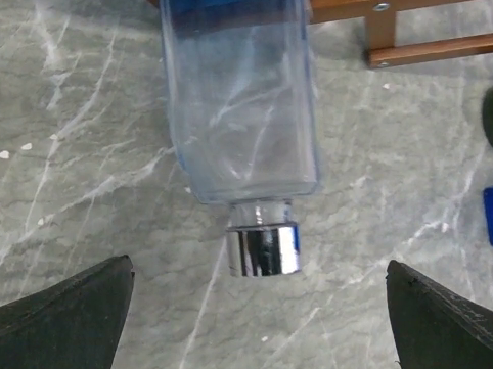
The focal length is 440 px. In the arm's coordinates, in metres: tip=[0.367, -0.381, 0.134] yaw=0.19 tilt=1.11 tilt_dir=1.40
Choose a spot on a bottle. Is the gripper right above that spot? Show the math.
Bottle: at (233, 10)
Going straight down, the gripper lands at: (141, 264)
Error right in the image: about 0.001 m
Error up in the image: about 0.105 m
Image right, in the arm's axes = (cos(yaw), sin(yaw)) = (cos(0.19), sin(0.19)) = (0.982, 0.189)
Image up, in the arm's axes = (-sin(yaw), cos(yaw)) = (-0.189, 0.982)
Move = error right * image right + error up * image up = 0.001 * (0.982, 0.189) + 0.105 * (-0.189, 0.982) = (-0.019, 0.103) m
Goal = tip + move = (0.367, -0.381) + (-0.019, 0.103) = (0.348, -0.278) m
Distance to move = sqrt((-0.019)^2 + 0.103^2) = 0.105 m
Lined up (within 0.02 m)? 0.105 >= 0.02, so no
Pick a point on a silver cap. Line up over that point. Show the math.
Silver cap: at (263, 245)
Going straight down, the gripper lands at: (141, 264)
Error right in the image: about 0.024 m
Error up in the image: about 0.010 m
Image right, in the arm's axes = (cos(yaw), sin(yaw)) = (cos(0.19), sin(0.19)) = (0.982, 0.189)
Image up, in the arm's axes = (-sin(yaw), cos(yaw)) = (-0.189, 0.982)
Move = error right * image right + error up * image up = 0.024 * (0.982, 0.189) + 0.010 * (-0.189, 0.982) = (0.022, 0.014) m
Goal = tip + move = (0.367, -0.381) + (0.022, 0.014) = (0.389, -0.367) m
Distance to move = sqrt(0.022^2 + 0.014^2) = 0.026 m
Already lined up (within 0.02 m)? 0.026 >= 0.02, so no
